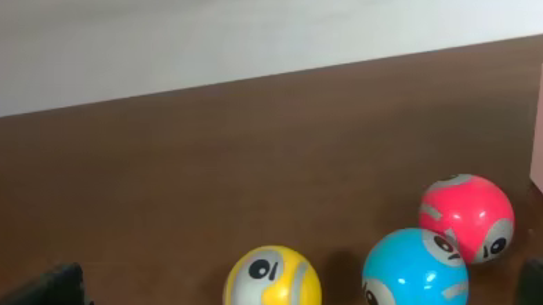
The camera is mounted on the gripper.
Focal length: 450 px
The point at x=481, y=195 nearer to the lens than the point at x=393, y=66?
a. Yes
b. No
a
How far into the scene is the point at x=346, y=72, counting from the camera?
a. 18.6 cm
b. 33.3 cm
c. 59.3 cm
c
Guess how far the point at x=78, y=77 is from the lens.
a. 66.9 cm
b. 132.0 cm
a
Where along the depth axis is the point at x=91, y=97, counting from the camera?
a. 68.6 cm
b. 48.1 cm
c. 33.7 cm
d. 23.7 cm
a
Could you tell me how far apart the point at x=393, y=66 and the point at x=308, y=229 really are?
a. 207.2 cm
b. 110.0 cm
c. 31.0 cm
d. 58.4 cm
c
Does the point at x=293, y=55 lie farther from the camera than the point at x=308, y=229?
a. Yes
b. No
a
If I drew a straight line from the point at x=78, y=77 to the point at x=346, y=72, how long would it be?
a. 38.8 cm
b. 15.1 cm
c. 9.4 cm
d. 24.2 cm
a
